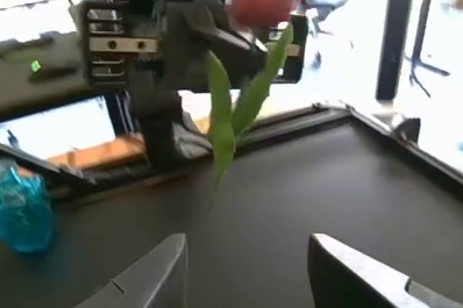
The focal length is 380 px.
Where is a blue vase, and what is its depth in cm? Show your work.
Pixel: (15, 212)
Endpoints: (15, 165), (15, 250)
Apparent size = 250 - 165 = 85 px
Real size ~ 12.0 cm
Depth = focal length * real size / apparent size = 380 * 12.0 / 85 = 53.6 cm
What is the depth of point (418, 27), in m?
2.908
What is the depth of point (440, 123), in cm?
233.0
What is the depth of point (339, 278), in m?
0.085
